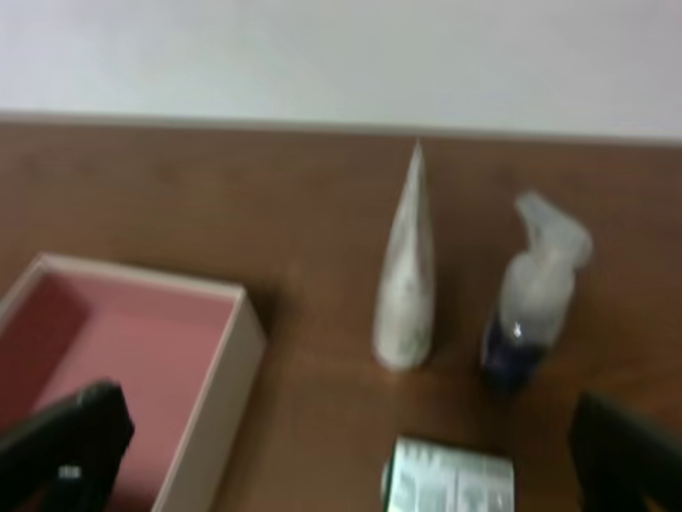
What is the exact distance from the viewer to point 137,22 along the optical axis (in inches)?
20.64

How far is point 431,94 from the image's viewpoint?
540 mm

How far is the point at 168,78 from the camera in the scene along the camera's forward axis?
58.2 cm

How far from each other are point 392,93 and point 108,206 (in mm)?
365

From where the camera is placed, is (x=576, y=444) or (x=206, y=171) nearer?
(x=576, y=444)

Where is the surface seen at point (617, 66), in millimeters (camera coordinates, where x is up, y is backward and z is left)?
(200, -478, -291)

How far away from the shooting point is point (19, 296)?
369 mm

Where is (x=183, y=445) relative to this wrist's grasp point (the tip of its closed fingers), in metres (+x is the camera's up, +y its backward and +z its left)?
(-0.086, -0.197, 0.100)

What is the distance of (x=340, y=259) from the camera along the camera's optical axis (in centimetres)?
48.3

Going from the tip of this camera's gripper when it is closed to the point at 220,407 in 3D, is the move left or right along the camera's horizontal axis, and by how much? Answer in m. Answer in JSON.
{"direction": "left", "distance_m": 0.089}

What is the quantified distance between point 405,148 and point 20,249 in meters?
0.466

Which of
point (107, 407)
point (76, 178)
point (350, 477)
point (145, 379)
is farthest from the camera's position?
point (76, 178)

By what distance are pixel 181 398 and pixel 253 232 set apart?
191 millimetres

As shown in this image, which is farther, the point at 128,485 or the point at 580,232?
the point at 128,485

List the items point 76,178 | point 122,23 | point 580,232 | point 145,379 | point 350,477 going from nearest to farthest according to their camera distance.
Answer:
point 580,232
point 350,477
point 145,379
point 122,23
point 76,178

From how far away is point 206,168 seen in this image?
0.579 m

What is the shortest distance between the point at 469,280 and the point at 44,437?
0.421m

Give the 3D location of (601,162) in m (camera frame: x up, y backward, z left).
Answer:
(0.111, -0.542, -0.310)

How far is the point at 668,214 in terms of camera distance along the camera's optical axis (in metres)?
0.490

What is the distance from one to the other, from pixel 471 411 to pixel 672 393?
168 mm

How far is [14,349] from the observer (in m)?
0.371

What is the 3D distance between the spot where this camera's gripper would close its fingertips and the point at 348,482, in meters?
0.295

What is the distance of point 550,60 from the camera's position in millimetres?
482

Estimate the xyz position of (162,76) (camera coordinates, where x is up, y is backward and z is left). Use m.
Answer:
(0.227, -0.579, 0.225)

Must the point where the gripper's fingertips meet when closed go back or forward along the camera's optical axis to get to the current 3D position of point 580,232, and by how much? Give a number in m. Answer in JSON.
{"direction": "forward", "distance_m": 0.185}

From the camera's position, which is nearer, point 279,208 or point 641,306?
point 641,306

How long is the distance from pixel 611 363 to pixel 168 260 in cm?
44.1
